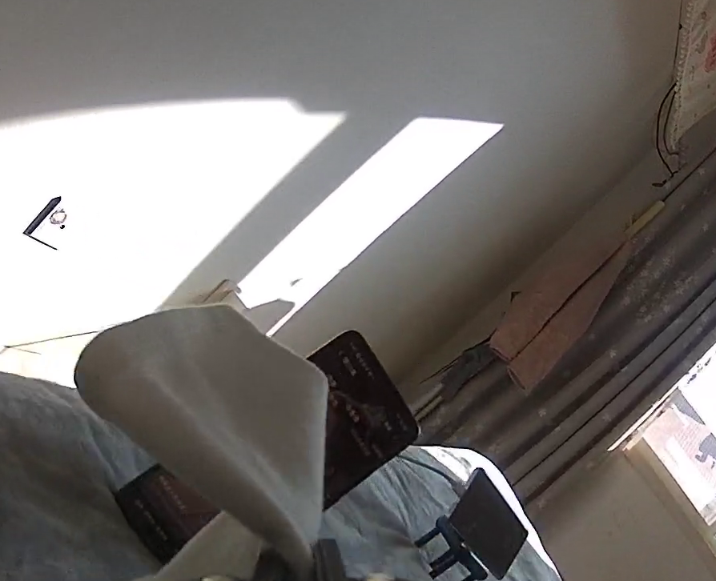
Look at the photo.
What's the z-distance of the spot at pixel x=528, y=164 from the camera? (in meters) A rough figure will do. 1.90 meters
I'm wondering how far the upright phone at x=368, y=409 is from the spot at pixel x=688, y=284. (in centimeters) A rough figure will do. 230 centimeters
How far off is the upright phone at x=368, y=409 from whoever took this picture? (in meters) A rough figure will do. 0.35 meters
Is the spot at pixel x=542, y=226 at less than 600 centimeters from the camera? yep
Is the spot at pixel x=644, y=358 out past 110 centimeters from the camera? yep
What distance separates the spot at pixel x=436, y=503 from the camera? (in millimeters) 838 millimeters
